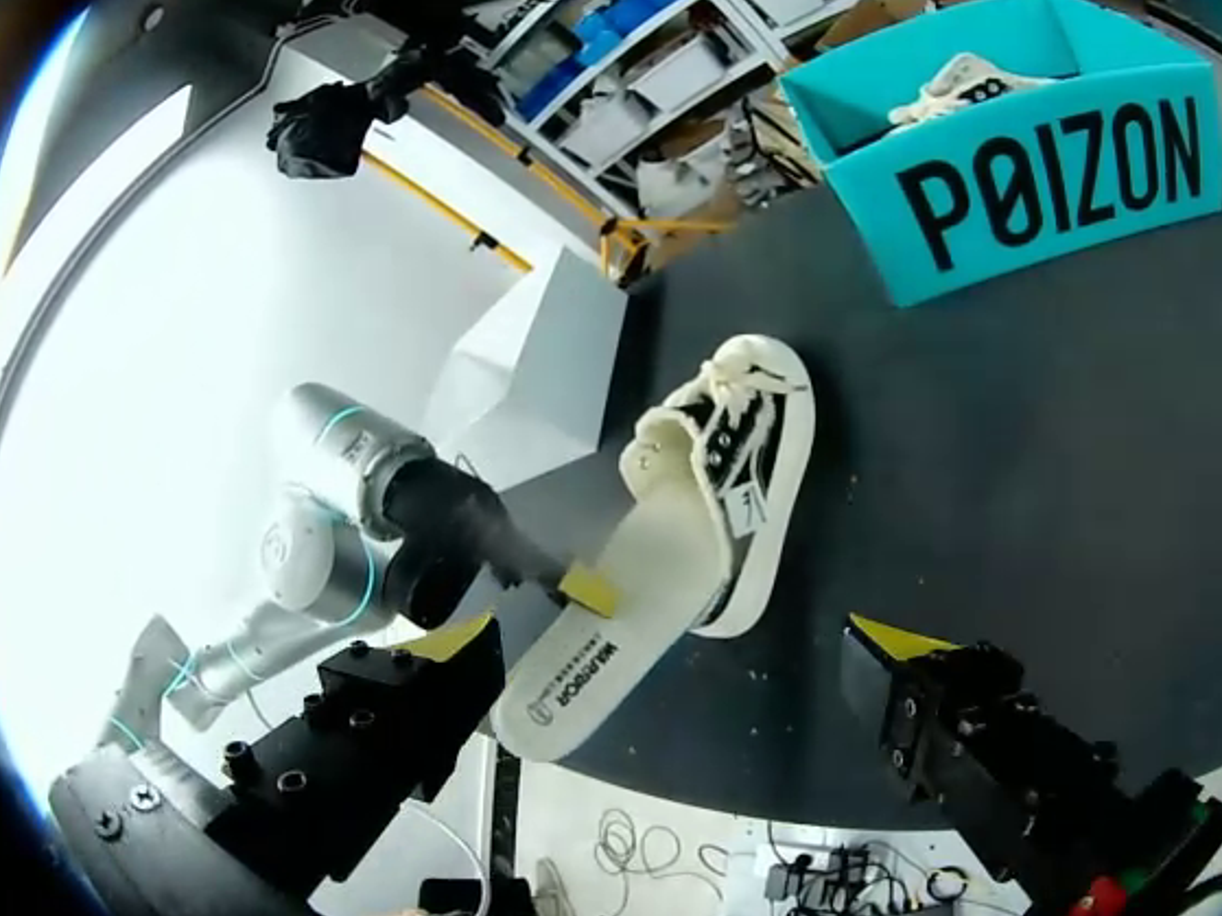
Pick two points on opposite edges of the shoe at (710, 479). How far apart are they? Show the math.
Real size ≈ 13.3 cm
Opposite edges: (622, 455), (792, 502)
Size in the image = √((792 − 622)² + (502 − 455)²) = 176 px
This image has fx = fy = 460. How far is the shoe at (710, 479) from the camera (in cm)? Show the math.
Distance from the camera = focal length × real size ÷ size in the image = 460 × 13.3 ÷ 176 = 34.8 cm
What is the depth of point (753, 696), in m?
0.30
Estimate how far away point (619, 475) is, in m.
0.52
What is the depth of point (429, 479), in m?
0.30
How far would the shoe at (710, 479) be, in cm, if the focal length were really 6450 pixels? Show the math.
Distance from the camera = focal length × real size ÷ size in the image = 6450 × 13.3 ÷ 176 = 487.4 cm
